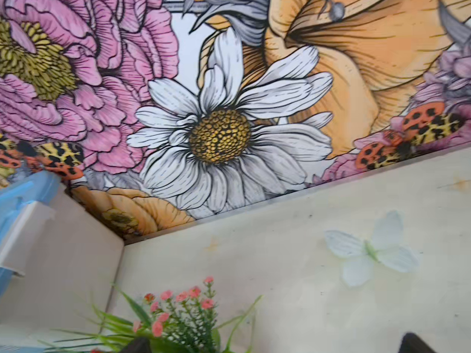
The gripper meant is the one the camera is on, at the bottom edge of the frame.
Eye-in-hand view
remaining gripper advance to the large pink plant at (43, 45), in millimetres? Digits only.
244
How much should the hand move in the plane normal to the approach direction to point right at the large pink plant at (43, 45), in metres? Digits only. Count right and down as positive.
(-0.244, -0.107)
